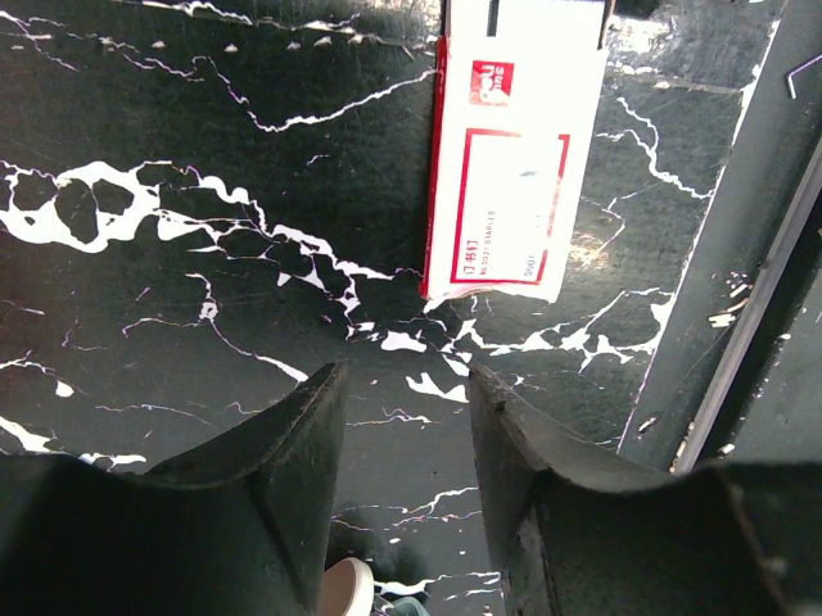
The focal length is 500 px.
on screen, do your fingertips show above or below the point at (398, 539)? above
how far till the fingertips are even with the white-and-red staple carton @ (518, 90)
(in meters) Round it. 0.04
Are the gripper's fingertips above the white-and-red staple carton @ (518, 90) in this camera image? nope
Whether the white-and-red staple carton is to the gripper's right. yep
